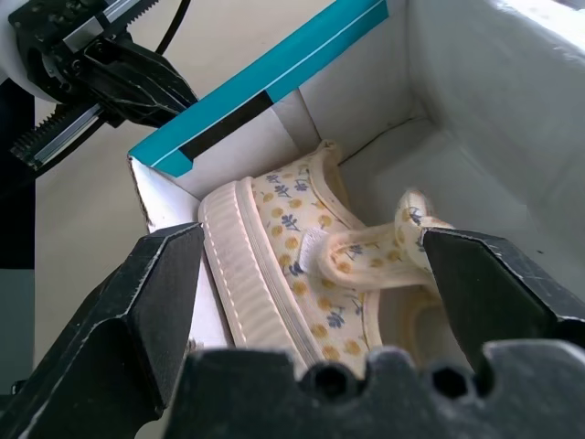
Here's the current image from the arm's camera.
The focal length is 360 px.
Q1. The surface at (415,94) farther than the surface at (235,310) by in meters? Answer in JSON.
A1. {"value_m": 0.036}

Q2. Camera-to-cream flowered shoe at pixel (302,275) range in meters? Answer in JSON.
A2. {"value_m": 0.159}

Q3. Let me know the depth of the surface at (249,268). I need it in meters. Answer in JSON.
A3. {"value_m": 0.163}

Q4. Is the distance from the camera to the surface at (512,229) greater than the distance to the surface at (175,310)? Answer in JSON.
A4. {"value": true}

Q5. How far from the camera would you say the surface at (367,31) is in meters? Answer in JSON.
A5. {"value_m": 0.151}

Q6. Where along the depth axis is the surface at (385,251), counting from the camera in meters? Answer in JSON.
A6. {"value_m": 0.152}

